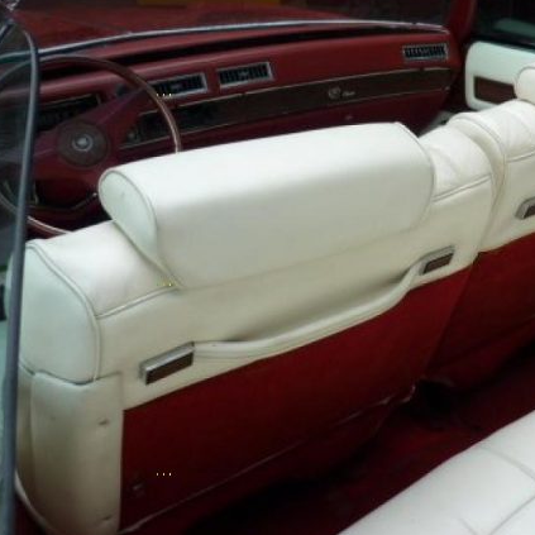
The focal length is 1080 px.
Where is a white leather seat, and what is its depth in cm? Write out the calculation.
Pixel: (238, 321)
Edges: (22, 473), (477, 151)
Apparent size = √((477 - 22)² + (473 - 151)²) = 557 px
Actual size ≈ 72.6 cm
Depth = focal length × actual size / apparent size = 1080 × 72.6 / 557 = 140.8 cm
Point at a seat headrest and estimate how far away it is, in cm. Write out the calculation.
Pixel: (268, 200)
Edges: (116, 223), (433, 175)
Apparent size = √((433 - 116)² + (223 - 175)²) = 321 px
Actual size ≈ 39.2 cm
Depth = focal length × actual size / apparent size = 1080 × 39.2 / 321 = 131.9 cm
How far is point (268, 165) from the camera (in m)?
1.33
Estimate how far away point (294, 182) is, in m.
1.32
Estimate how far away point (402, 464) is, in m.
1.97
